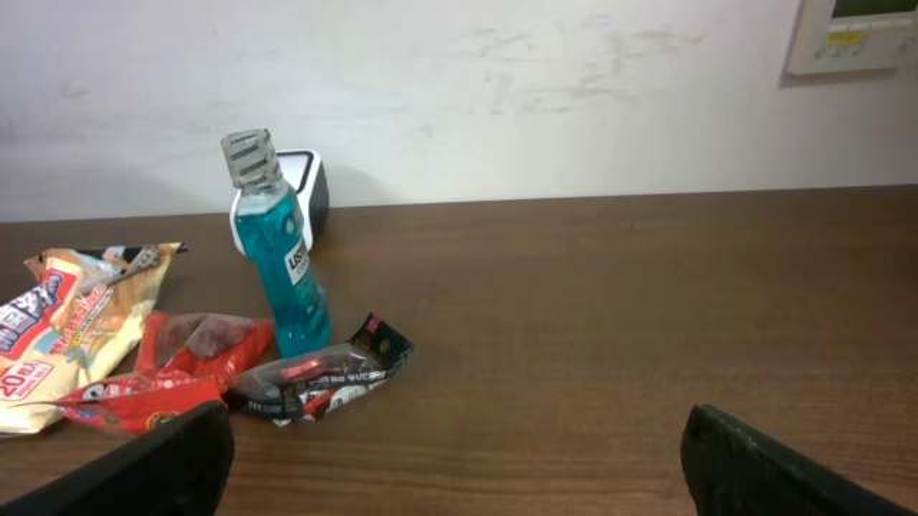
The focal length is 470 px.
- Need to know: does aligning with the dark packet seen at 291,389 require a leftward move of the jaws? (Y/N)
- Y
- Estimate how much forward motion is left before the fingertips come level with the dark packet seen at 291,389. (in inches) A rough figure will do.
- 7 inches
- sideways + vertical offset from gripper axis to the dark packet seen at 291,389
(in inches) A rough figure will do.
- left by 4 inches / down by 5 inches
